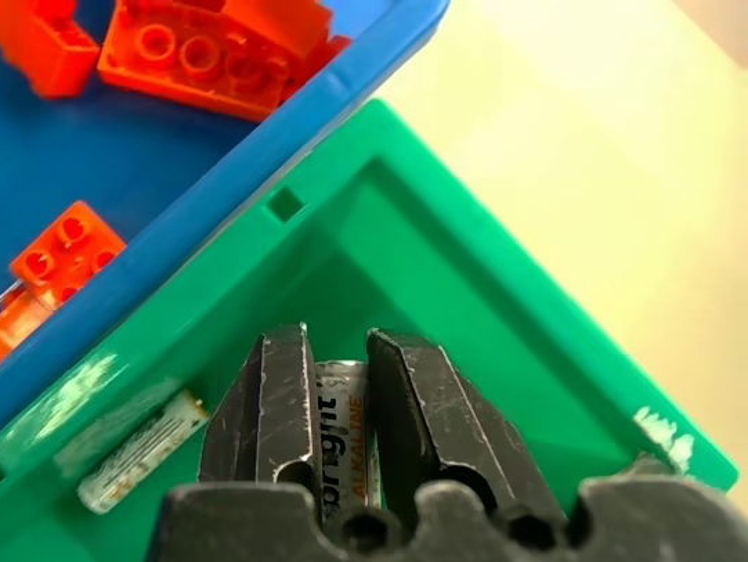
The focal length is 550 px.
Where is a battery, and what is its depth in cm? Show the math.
Position in the image: (181, 418)
Edges: (86, 504), (199, 400)
Apparent span = sqrt((199 - 86)**2 + (504 - 400)**2) = 154 px
Physical span ~ 4.7 cm
Distance = focal length * physical span / apparent span = 550 * 4.7 / 154 = 16.8 cm
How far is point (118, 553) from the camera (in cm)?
17.8
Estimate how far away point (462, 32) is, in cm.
19.8
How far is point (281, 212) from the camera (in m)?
0.114
